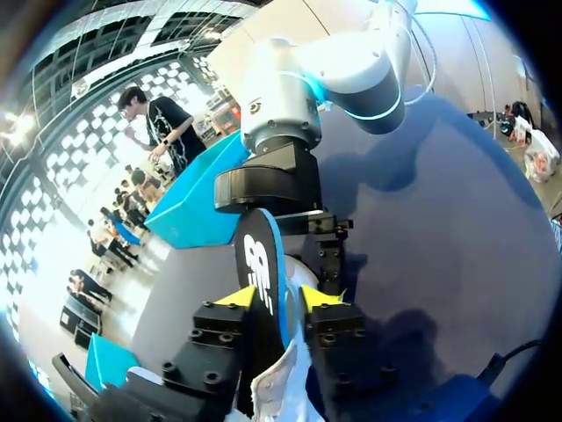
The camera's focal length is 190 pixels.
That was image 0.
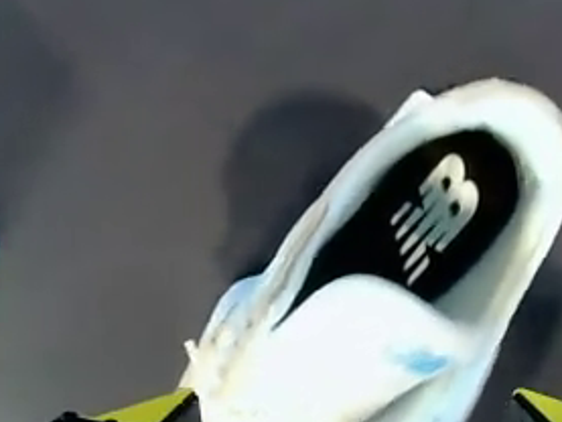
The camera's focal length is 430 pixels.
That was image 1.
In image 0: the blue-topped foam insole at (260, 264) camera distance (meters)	0.113
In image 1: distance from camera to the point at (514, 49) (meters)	0.221
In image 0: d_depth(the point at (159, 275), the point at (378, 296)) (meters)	0.324
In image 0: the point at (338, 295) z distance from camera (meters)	0.152
